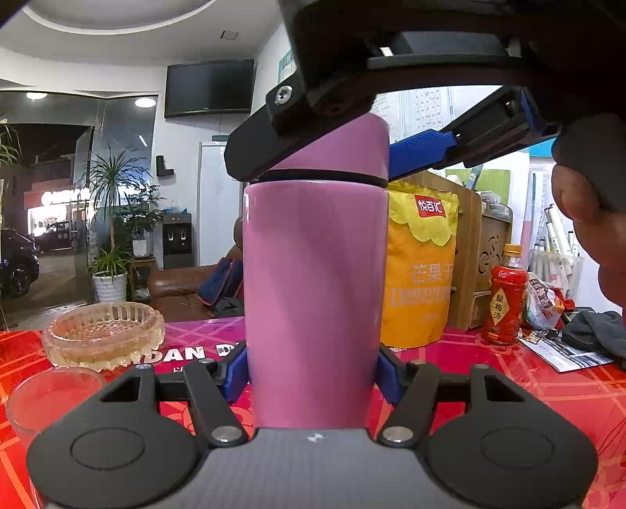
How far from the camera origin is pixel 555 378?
0.292 metres

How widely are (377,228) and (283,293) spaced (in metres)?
0.043

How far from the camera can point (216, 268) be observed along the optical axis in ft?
6.749

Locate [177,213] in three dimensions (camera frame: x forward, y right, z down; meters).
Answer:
(3.194, -1.682, -0.736)

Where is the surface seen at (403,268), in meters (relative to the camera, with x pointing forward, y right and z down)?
(0.408, 0.124, -0.008)

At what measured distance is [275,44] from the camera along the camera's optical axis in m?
2.381

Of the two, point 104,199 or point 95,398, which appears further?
point 104,199

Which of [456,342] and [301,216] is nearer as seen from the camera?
[301,216]

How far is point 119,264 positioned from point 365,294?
11.182 feet

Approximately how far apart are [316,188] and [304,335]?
0.173ft

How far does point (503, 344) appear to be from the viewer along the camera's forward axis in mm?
415

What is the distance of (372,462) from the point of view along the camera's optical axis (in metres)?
0.050

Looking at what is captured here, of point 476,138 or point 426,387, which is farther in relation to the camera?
point 476,138

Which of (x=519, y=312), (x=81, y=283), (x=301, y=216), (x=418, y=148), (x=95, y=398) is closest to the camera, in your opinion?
(x=95, y=398)

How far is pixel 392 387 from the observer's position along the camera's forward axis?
4.09 inches

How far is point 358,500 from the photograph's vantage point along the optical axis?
0.040 metres

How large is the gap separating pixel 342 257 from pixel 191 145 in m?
3.935

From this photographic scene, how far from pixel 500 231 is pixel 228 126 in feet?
12.414

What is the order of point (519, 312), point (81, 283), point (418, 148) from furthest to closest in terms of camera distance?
point (81, 283) > point (519, 312) > point (418, 148)

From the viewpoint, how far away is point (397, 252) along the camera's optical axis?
40.3 cm

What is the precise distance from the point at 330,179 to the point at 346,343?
2.36 inches

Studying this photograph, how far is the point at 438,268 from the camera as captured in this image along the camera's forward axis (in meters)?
0.426

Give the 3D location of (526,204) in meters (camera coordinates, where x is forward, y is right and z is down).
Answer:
(0.529, 0.477, -0.161)
